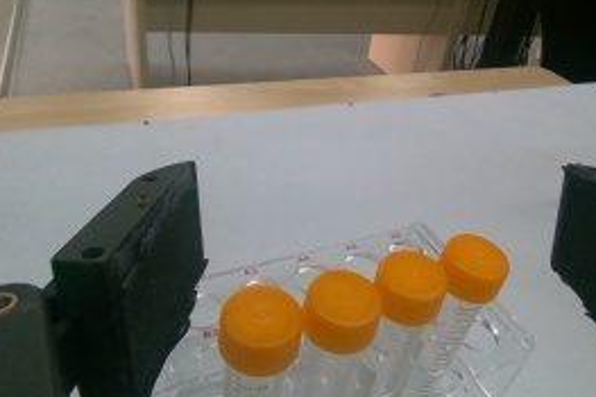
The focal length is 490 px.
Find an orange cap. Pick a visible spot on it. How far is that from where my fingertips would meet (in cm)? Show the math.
Where the fingertips would meet: pixel (371, 194), depth: about 11.2 cm
Orange cap: pixel (259, 332), depth: about 11.9 cm
Ahead = object depth - fingertip depth = 11.9 - 11.2 = 0.7 cm
Right of the fingertips: about -2.6 cm
Down from the fingertips: about 3.3 cm
Straight-line distance = sqrt(ahead^2 + right^2 + down^2) = sqrt(0.7^2 + (-2.6)^2 + 3.3^2) = 4.3 cm
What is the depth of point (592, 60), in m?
1.388
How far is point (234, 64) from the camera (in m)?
2.203
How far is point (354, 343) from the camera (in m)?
0.128
